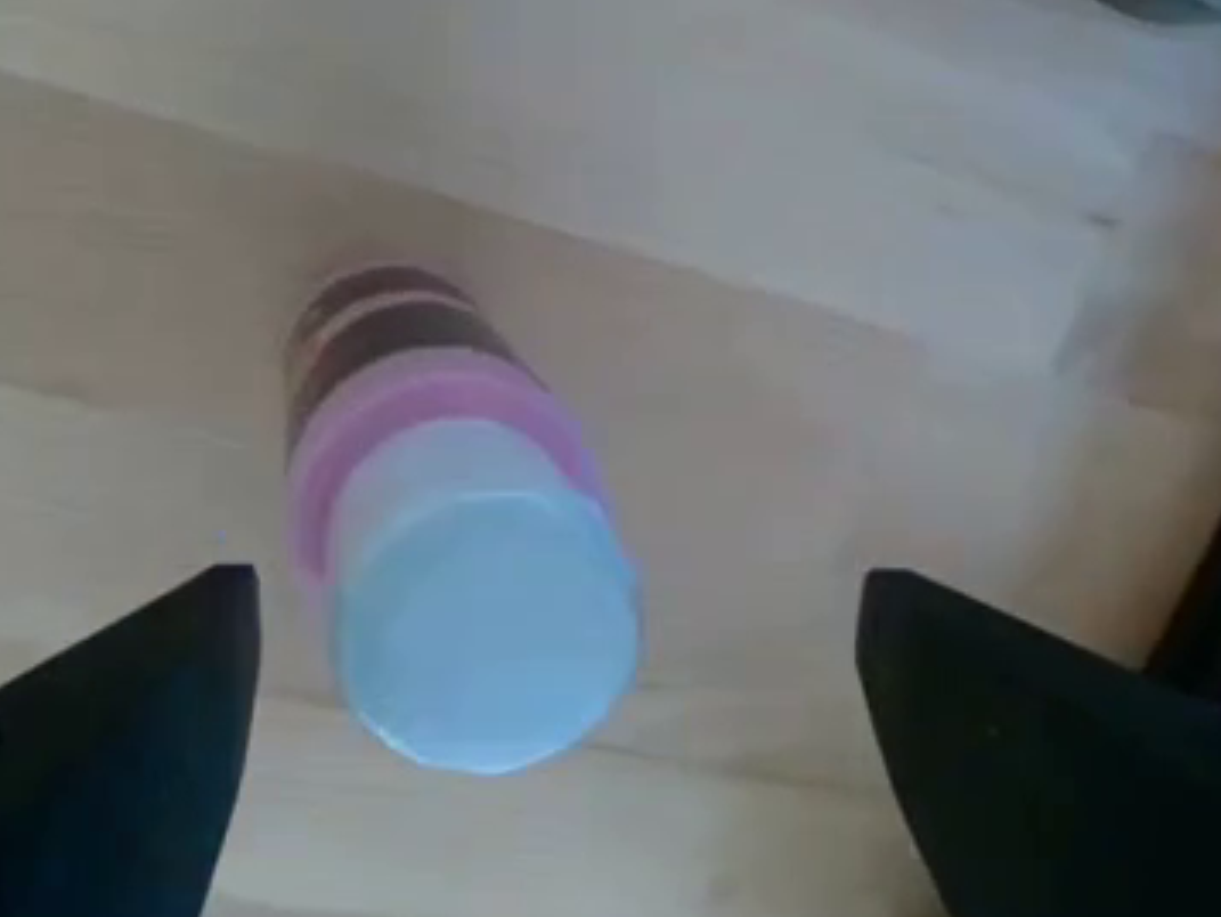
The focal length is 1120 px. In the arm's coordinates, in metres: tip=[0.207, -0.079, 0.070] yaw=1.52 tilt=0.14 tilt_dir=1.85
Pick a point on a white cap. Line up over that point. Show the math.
White cap: at (470, 603)
Where the gripper would land: (574, 616)
Error right in the picture ≈ -0.012 m
Error up in the picture ≈ 0.008 m
Picture right, in the arm's axes = (cos(yaw), sin(yaw)) = (cos(1.52), sin(1.52)) = (0.051, 0.999)
Picture up, in the arm's axes = (-sin(yaw), cos(yaw)) = (-0.999, 0.051)
Move = error right × picture right + error up × picture up = -0.012 × (0.051, 0.999) + 0.008 × (-0.999, 0.051) = (-0.009, -0.012) m
Goal = tip + move = (0.207, -0.079) + (-0.009, -0.012) = (0.198, -0.091) m
Length of the move = √((-0.009)² + (-0.012)²) = 0.015 m
Already lined up (within 0.02 m)? 0.015 < 0.02, so yes
